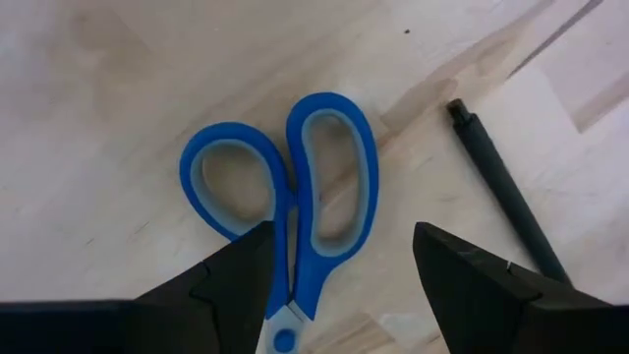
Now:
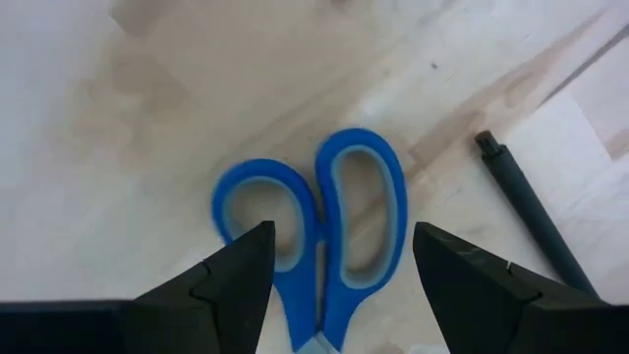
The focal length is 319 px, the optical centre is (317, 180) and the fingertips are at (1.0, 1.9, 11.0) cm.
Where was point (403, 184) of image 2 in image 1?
[375, 152]
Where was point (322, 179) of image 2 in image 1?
[293, 144]
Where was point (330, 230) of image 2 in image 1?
[301, 198]
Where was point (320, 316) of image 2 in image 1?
[293, 284]
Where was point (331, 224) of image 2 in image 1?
[302, 191]
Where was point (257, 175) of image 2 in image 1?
[226, 138]
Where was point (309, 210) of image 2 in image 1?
[279, 176]
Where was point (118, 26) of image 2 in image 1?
out of view
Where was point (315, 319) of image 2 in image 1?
[288, 287]
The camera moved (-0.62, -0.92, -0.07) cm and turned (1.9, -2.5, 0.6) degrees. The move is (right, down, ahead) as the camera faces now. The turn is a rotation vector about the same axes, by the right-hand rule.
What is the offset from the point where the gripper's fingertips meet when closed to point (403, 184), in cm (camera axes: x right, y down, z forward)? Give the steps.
In image 1: (375, 152)
Lens distortion: small
Without the rotation = (375, 152) rotated by (-1.9, 2.5, -0.6) degrees = (389, 162)
Shift in y = 162 - 184 = -22 px
Pixels from centre = 162 - 180 = -18 px
Depth = (focal length · move down - pixels from centre · move ahead) / shift = (319 · (-0.92) - (-18) · (-0.07)) / (-22) = (-293.48 - 1.26) / (-22) = -294.74 / (-22) = 13.4 cm
Right of the camera = (x - centre x) · depth / focal length = (403 - 317) · 13.4 / 319 = 3.6 cm
Down from the camera = (y - centre y) · depth / focal length = (184 - 180) · 13.4 / 319 = 0.2 cm
From the fingertips = (right, down, depth) - fingertips = (3.6, 0.2, 13.4) - (1.0, 1.9, 11.0) = (2.6, -1.7, 2.4) cm
If I closed now, would that point be between the fingertips? no
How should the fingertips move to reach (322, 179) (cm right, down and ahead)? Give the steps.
In image 1: (293, 144)
Lens distortion: small
Without the rotation = (293, 144) rotated by (-1.9, 2.5, -0.6) degrees = (307, 155)
Shift in y = 155 - 179 = -24 px
Pixels from centre = 155 - 180 = -25 px
Depth = (focal length · move down - pixels from centre · move ahead) / shift = (319 · (-0.92) - (-25) · (-0.07)) / (-24) = (-293.48 - 1.75) / (-24) = -295.23 / (-24) = 12.3 cm
Right of the camera = (x - centre x) · depth / focal length = (322 - 317) · 12.3 / 319 = 0.2 cm
Down from the camera = (y - centre y) · depth / focal length = (179 - 180) · 12.3 / 319 = 0.0 cm
From the fingertips = (right, down, depth) - fingertips = (0.2, 0.0, 12.3) - (1.0, 1.9, 11.0) = (-0.8, -1.9, 1.3) cm
If I closed now, would that point be between the fingertips? no
